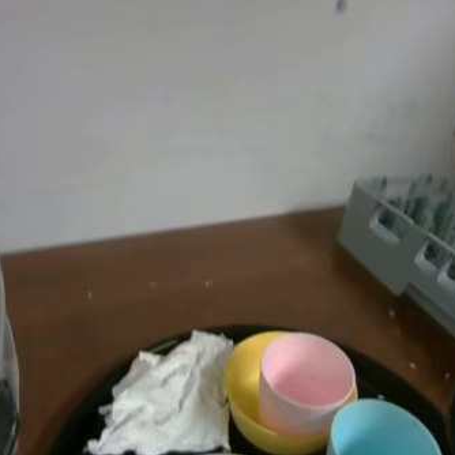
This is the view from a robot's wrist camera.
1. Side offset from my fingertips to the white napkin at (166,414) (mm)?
Left 58 mm.
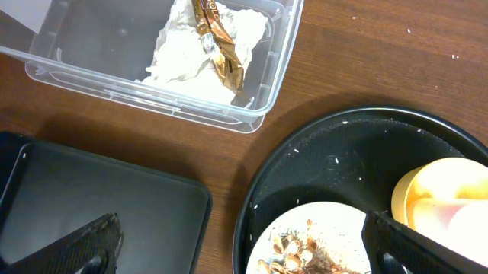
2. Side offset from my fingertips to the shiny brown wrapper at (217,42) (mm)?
Left 32 mm.
